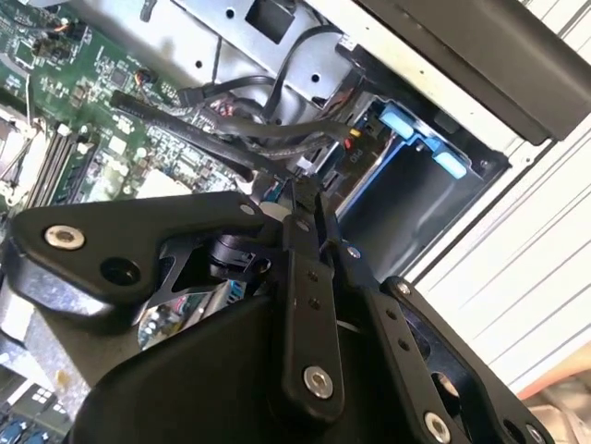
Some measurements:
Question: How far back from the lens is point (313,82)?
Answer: 22.0cm.

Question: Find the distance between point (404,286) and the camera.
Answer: 11.6cm.

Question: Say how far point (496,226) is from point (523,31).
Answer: 23.8cm.

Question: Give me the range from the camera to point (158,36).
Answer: 30.1cm.

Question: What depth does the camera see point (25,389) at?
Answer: 33.2cm.

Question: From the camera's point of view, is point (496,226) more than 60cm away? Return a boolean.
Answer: False

